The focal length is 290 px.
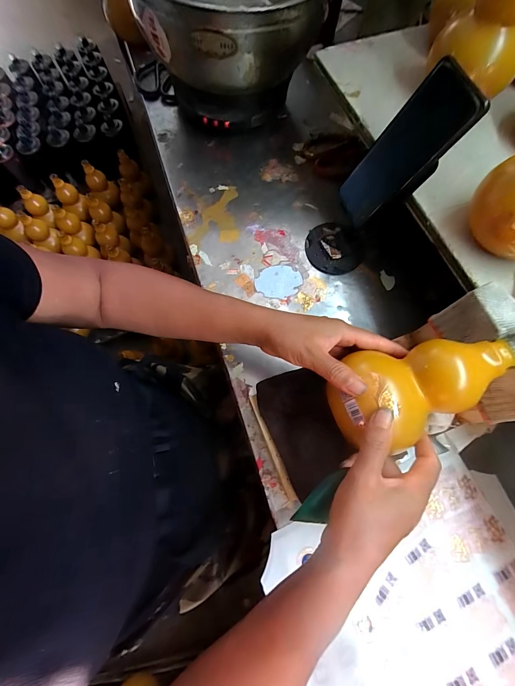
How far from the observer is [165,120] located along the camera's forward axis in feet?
1.80

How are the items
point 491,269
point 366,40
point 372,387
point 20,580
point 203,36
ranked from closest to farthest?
point 20,580, point 372,387, point 491,269, point 203,36, point 366,40

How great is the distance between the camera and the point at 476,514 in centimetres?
35.5

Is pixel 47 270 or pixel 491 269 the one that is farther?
pixel 491 269

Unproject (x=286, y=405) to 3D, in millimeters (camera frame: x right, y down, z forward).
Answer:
(34, 72, 338)

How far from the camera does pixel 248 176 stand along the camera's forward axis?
20.33 inches

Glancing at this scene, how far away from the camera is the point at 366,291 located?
17.78 inches

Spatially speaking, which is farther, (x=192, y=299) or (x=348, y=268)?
(x=348, y=268)

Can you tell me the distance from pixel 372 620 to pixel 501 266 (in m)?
0.40

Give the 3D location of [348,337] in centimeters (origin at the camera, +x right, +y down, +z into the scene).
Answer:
(9.1, -0.5, 29.4)

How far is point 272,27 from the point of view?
38.4cm

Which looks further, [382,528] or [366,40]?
[366,40]

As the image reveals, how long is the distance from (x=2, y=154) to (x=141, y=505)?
1.26 m

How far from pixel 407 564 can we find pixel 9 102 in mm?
1654

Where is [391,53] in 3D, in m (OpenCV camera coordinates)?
(0.192, -0.415, 0.421)

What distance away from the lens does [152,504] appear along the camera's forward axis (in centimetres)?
30.1

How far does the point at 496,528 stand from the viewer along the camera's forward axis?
35.0cm

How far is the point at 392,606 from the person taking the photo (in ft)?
1.04

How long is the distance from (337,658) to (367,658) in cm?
3.1

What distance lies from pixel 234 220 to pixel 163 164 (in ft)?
0.56

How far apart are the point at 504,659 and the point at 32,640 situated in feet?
1.43

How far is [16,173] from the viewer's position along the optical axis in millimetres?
1032

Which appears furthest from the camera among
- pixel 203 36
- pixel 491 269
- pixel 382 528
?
pixel 203 36
